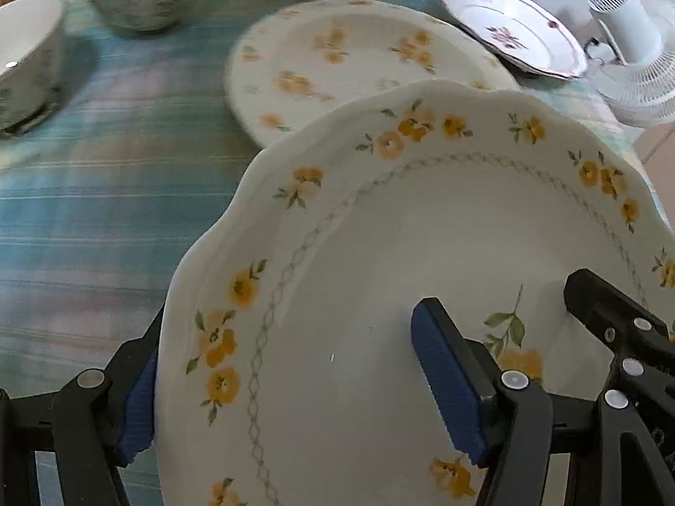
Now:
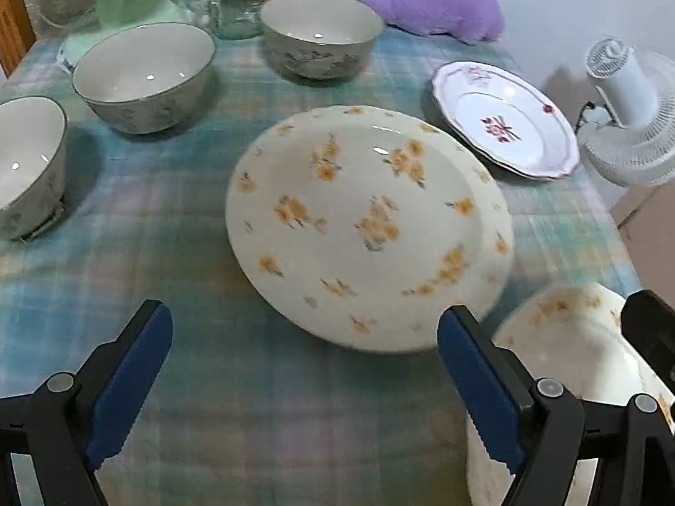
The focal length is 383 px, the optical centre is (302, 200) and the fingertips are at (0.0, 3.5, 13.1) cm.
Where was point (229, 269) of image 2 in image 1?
[231, 142]
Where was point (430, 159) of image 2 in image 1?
[439, 48]
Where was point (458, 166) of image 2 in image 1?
[468, 53]
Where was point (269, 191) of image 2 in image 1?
[274, 63]
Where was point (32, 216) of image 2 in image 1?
[23, 94]
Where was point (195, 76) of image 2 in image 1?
out of view
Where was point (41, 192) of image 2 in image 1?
[36, 69]
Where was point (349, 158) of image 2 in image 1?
[356, 44]
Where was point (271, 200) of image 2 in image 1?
[275, 71]
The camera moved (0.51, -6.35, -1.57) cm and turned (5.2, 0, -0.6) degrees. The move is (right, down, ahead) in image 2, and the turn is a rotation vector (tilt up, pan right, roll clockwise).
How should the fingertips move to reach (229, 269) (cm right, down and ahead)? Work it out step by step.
In image 1: (231, 142)
Lens distortion: small
With the camera's turn undone = (231, 142) rotated by (-5.2, 0, 0.6) degrees = (232, 176)
Shift in y = 176 - 269 = -93 px
Pixels from centre = 176 - 200 = -24 px
Depth = (focal length * move down - pixels from centre * move ahead) / shift = (383 * (-6.35) - (-24) * (-1.57)) / (-93) = (-2432.05 - 37.68) / (-93) = -2469.73 / (-93) = 26.6 cm
Right of the camera ~ -5.2 cm
Down from the camera ~ 4.9 cm
From the fingertips = (right, down, depth) - fingertips = (-5.2, 4.9, 26.6) - (0.0, 3.5, 13.1) = (-5.2, 1.4, 13.5) cm
Would the fingertips close on that exact spot? no
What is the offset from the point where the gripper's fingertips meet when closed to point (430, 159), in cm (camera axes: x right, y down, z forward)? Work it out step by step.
In image 1: (439, 48)
Lens distortion: too large to triangulate
Estimated depth ~ 30.6 cm
Right of the camera ~ 10.7 cm
Down from the camera ~ -3.4 cm
From the fingertips = (right, down, depth) - fingertips = (10.7, -3.4, 30.6) - (0.0, 3.5, 13.1) = (10.7, -6.9, 17.5) cm
Would the fingertips close on that exact spot? no
